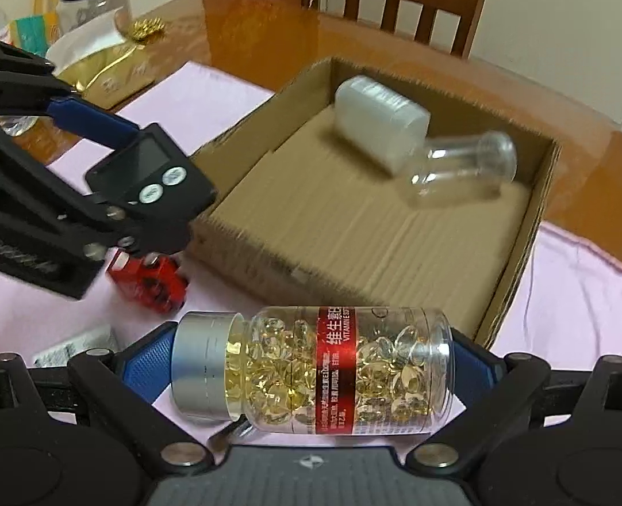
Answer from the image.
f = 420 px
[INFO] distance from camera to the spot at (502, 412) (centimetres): 6.8
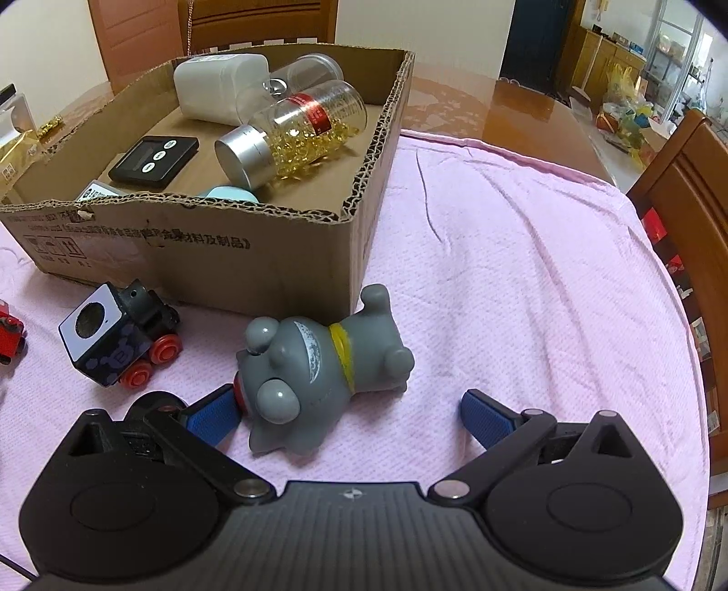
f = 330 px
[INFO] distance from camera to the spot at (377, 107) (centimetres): 26.9
